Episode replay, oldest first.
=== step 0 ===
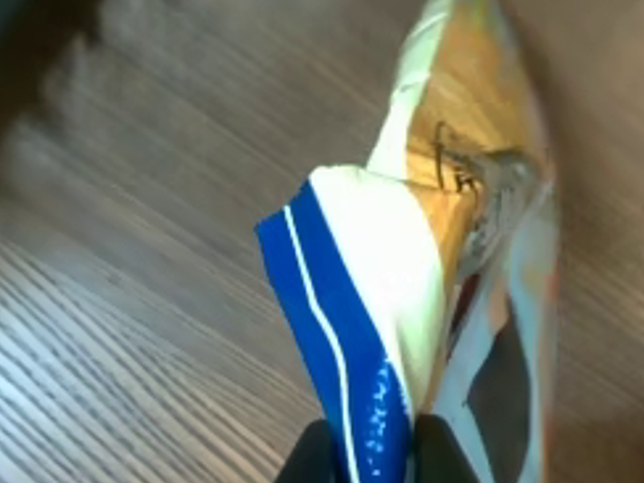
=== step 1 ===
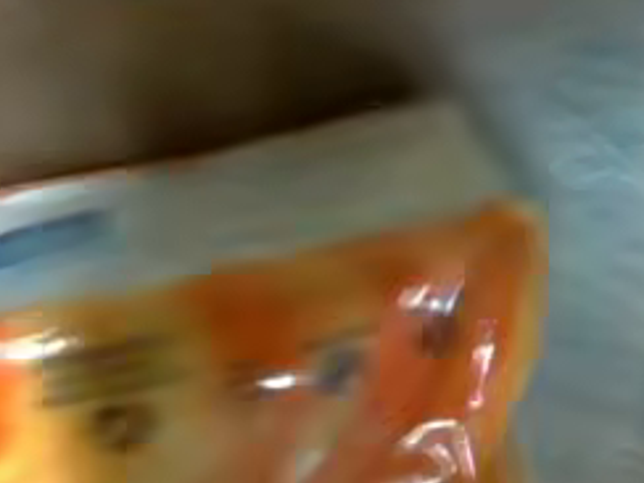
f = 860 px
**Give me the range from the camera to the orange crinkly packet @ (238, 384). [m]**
0.07m, roughly.

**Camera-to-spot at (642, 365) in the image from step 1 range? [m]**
0.12m or so.

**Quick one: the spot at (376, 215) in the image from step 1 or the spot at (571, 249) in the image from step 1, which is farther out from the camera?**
The spot at (571, 249) in the image from step 1 is further.

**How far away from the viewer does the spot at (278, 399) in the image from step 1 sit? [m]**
0.07m.

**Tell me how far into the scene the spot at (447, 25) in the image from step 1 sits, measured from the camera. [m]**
Approximately 0.09m.

